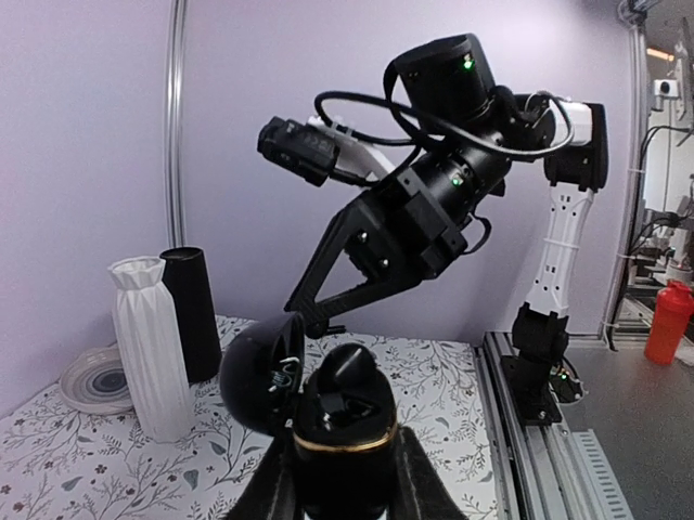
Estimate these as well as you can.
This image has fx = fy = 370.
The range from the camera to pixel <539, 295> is 48.2 cm.
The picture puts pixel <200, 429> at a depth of 44.8 cm.
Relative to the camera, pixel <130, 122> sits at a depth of 65.5 cm.
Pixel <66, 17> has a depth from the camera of 42.5 cm.
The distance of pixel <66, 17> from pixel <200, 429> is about 71.4 cm.
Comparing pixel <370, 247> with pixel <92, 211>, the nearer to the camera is pixel <370, 247>.
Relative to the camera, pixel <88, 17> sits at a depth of 47.1 cm.
